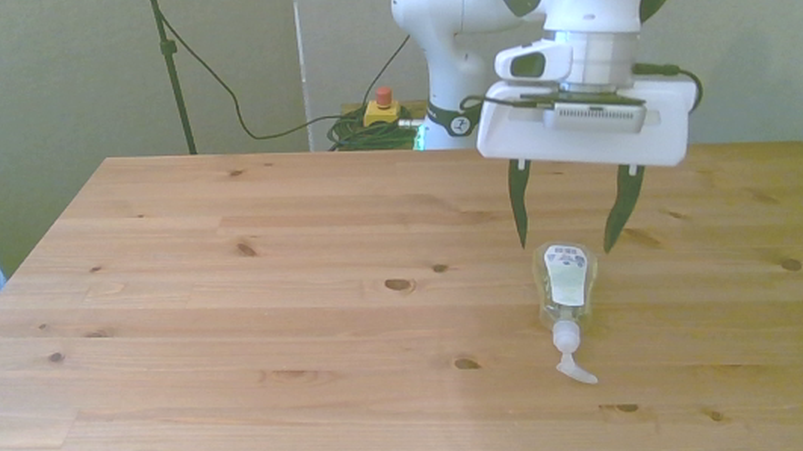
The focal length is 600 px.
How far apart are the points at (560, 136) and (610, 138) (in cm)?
4.6
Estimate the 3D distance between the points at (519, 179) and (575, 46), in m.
0.143
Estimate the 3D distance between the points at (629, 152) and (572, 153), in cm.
5.3
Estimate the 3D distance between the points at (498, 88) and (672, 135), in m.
0.170
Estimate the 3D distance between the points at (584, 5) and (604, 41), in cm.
3.6
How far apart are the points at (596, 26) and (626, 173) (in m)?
0.153
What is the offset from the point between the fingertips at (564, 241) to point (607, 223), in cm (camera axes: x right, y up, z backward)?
3.9, 2.0, 1.5
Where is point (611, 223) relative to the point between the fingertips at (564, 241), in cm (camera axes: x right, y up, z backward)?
3.9, 2.0, 2.5
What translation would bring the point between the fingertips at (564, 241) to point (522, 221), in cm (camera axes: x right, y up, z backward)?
-4.8, 2.1, 1.1
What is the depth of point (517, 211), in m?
0.619
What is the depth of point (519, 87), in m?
0.565
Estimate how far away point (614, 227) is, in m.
0.608
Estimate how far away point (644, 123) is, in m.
0.566
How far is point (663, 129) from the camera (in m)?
0.565
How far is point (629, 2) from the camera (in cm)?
52.4
